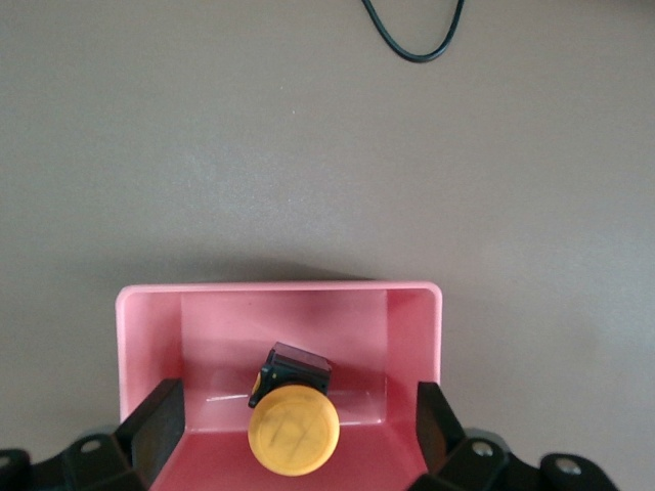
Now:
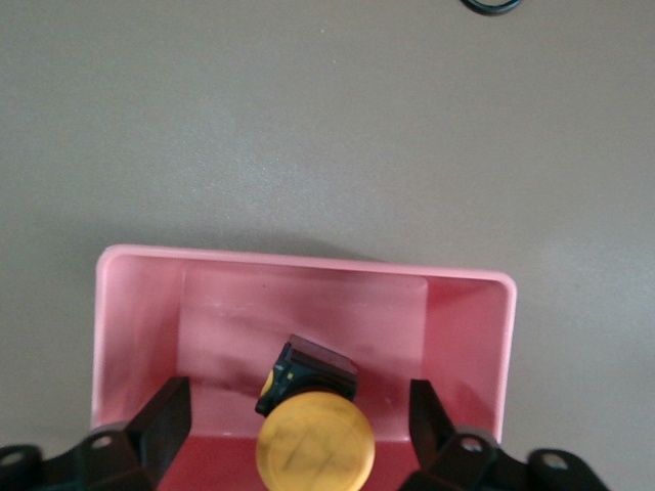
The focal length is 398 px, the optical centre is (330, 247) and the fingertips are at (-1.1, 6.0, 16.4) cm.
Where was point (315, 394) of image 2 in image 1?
[291, 387]
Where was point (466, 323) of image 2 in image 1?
[412, 322]
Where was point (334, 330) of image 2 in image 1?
[311, 336]
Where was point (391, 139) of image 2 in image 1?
[346, 172]
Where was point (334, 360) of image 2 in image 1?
[311, 360]
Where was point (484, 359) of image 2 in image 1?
[425, 350]
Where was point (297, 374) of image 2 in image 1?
[279, 374]
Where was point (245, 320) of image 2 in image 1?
[236, 333]
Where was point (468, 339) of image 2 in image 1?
[414, 335]
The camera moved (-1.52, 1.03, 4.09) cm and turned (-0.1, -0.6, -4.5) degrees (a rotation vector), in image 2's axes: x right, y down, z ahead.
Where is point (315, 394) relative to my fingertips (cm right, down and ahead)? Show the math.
Same point in image 1: (291, 387)
Lens distortion: small
With the camera's turn undone = (291, 387) rotated by (0.1, 0.6, 4.5) degrees = (284, 383)
Disparity in x = 284 - 315 = -31 px
Pixels from centre = 284 - 330 = -46 px
Depth = (focal length * move right - pixels from centre * move ahead) / disparity = (398 * (-1.52) - (-46) * 4.09) / (-31) = (-604.96 - (-188.14)) / (-31) = -416.82 / (-31) = 13.4 cm
Right of the camera = (x - centre x) * depth / focal length = (315 - 330) * 13.4 / 398 = -0.5 cm
Down from the camera = (y - centre y) * depth / focal length = (394 - 247) * 13.4 / 398 = 4.9 cm
From the fingertips = (right, down, depth) - fingertips = (-0.5, 4.9, 13.4) - (-1.1, 6.0, 16.4) = (0.6, -1.1, -3.0) cm
Would the fingertips close on that exact spot? maybe
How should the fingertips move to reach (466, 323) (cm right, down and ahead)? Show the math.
Same point in image 1: (412, 322)
Lens distortion: small
With the camera's turn undone = (412, 322) rotated by (0.1, 0.6, 4.5) degrees = (410, 328)
Disparity in x = 410 - 466 = -56 px
Pixels from centre = 410 - 330 = 80 px
Depth = (focal length * move right - pixels from centre * move ahead) / disparity = (398 * (-1.52) - 80 * 4.09) / (-56) = (-604.96 - 327.2) / (-56) = -932.16 / (-56) = 16.6 cm
Right of the camera = (x - centre x) * depth / focal length = (466 - 330) * 16.6 / 398 = 5.7 cm
Down from the camera = (y - centre y) * depth / focal length = (323 - 247) * 16.6 / 398 = 3.2 cm
From the fingertips = (right, down, depth) - fingertips = (5.7, 3.2, 16.6) - (-1.1, 6.0, 16.4) = (6.8, -2.8, 0.2) cm
Would the fingertips close on that exact spot? no
